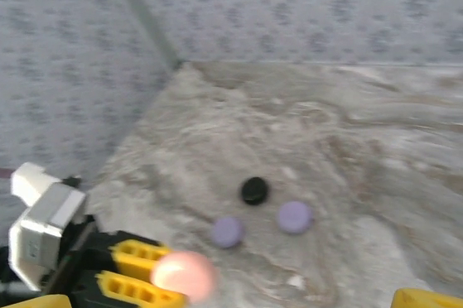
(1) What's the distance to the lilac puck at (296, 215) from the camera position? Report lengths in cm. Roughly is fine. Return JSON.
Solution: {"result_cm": 46}
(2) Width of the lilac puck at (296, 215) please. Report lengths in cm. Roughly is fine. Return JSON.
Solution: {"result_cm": 5}
